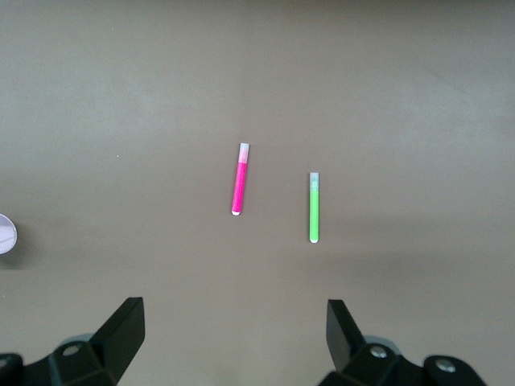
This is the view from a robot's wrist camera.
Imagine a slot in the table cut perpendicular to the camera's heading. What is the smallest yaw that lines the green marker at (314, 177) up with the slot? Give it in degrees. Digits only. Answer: 89
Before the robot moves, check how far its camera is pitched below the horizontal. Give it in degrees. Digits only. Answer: 83
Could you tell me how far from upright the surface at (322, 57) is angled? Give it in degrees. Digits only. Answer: 90
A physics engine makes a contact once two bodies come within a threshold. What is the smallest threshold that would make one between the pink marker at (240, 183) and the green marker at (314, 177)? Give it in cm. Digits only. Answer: 11.6
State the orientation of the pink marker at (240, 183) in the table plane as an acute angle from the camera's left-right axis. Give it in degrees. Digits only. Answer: 82
